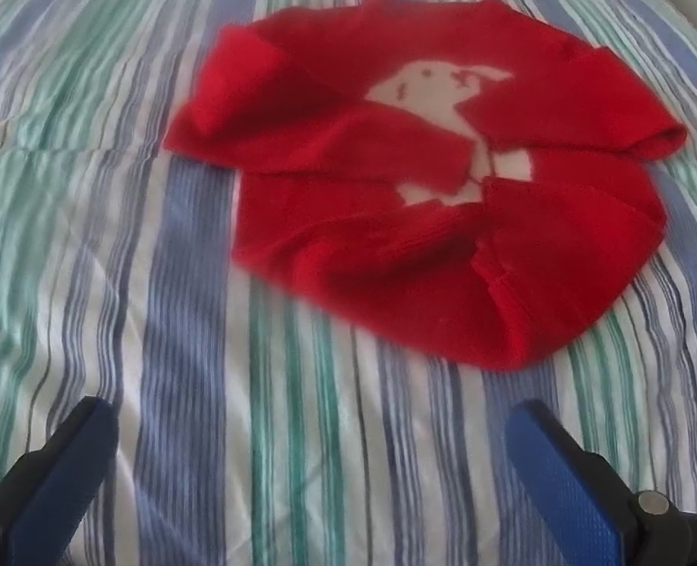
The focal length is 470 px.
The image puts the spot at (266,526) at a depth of 22 centimeters.
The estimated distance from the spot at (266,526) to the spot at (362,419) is 8 centimeters.
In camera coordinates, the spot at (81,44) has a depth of 41 centimeters.
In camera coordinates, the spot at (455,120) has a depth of 38 centimeters.
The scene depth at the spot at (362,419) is 26 centimeters.
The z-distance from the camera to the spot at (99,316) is 27 centimeters.
